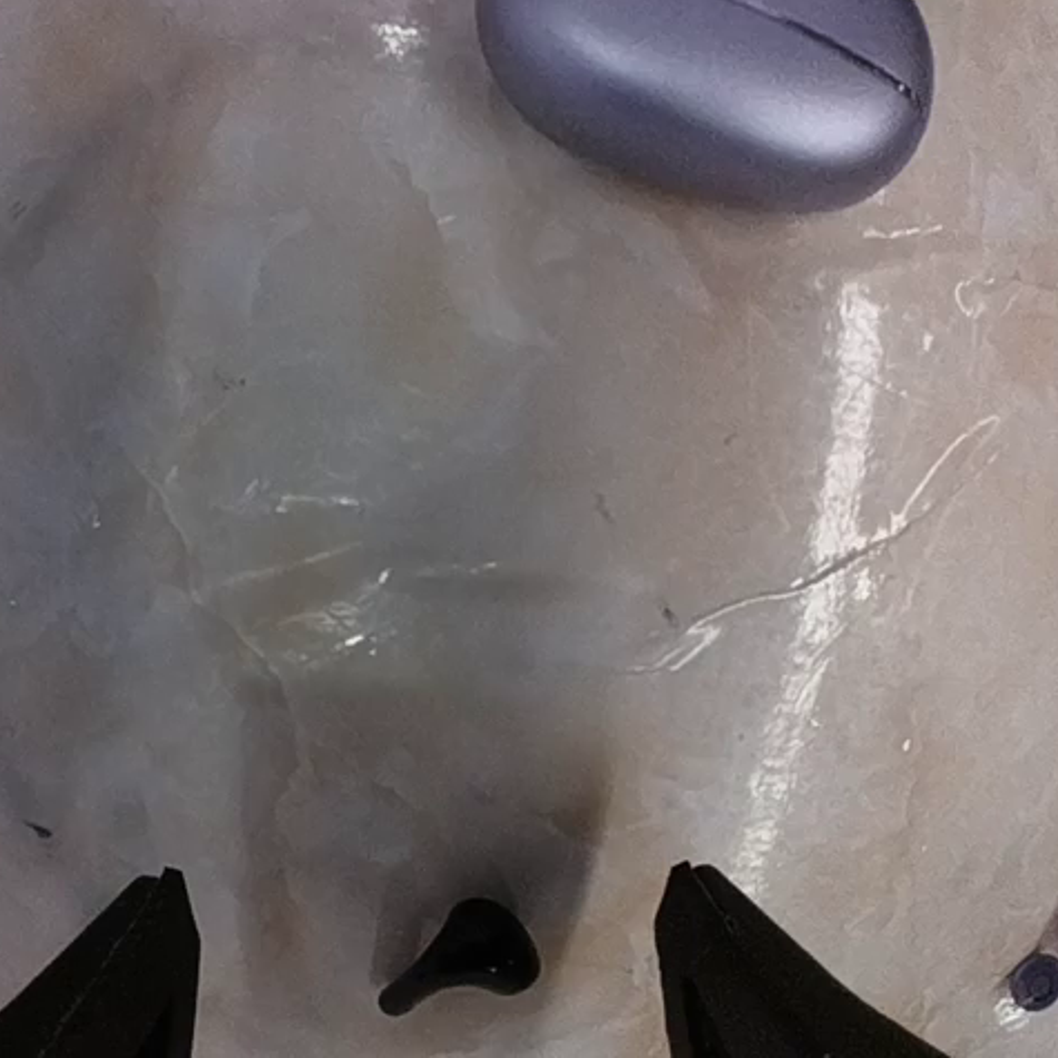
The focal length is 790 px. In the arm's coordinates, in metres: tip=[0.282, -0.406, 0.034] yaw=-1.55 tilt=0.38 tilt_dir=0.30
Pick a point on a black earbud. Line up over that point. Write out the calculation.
Black earbud: pixel (484, 947)
Going straight down, the gripper lands at: (439, 832)
Offset right in the picture ≈ 0.008 m
Offset up in the picture ≈ -0.021 m
Picture right, in the arm's axes = (cos(yaw), sin(yaw)) = (cos(-1.55), sin(-1.55)) = (0.021, -1.000)
Picture up, in the arm's axes = (-sin(yaw), cos(yaw)) = (1.000, 0.021)
Move = offset right × picture right + offset up × picture up = 0.008 × (0.021, -1.000) + (-0.021) × (1.000, 0.021) = (-0.021, -0.008) m
Goal = tip + move = (0.282, -0.406) + (-0.021, -0.008) = (0.261, -0.414) m
Length of the move = √((-0.021)² + (-0.008)²) = 0.022 m
Lined up already (within 0.02 m)? 0.022 ≥ 0.02, so no
